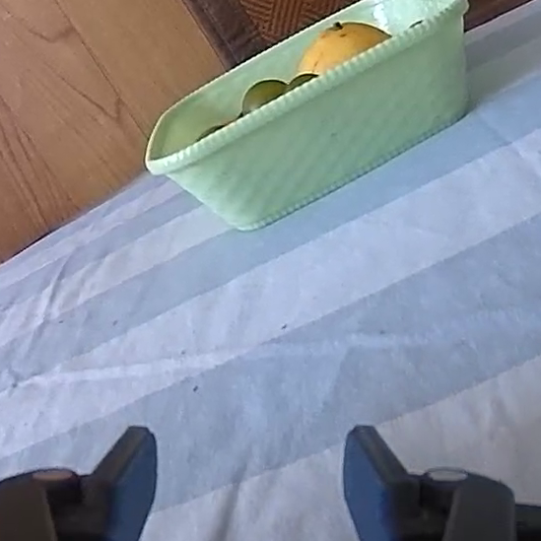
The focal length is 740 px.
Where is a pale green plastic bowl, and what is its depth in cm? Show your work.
Location: (293, 151)
Edges: (180, 185), (462, 30)
Apparent size = sqrt((462 - 180)**2 + (185 - 30)**2) = 322 px
Physical size ~ 14.9 cm
Depth = focal length * physical size / apparent size = 740 * 14.9 / 322 = 34.2 cm
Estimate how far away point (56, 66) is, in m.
0.59
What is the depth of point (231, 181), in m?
0.34
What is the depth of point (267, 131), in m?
0.32
